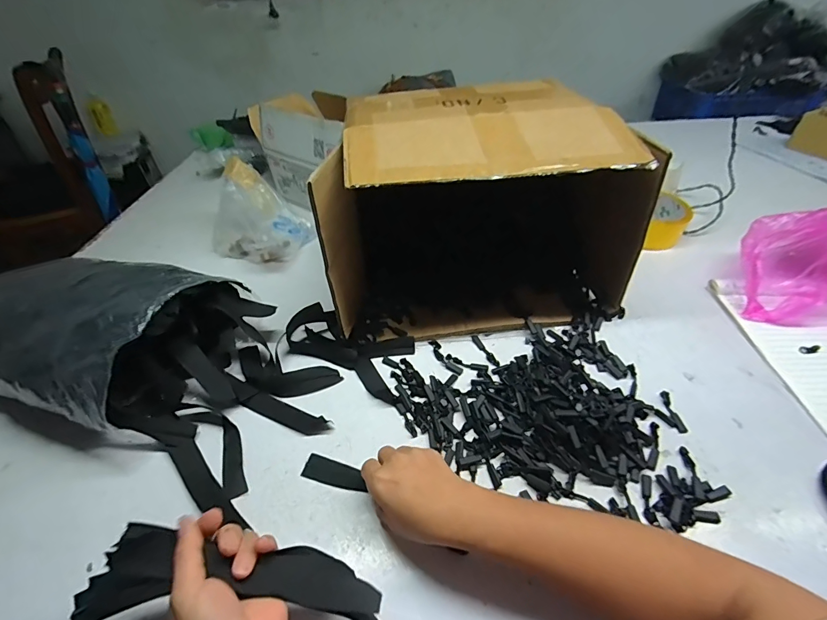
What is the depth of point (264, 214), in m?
0.69
